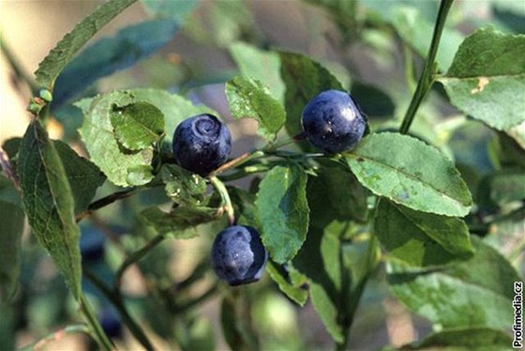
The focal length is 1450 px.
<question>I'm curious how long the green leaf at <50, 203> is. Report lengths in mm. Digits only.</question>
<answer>22</answer>
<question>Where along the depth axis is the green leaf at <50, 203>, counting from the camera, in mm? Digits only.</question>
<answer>175</answer>
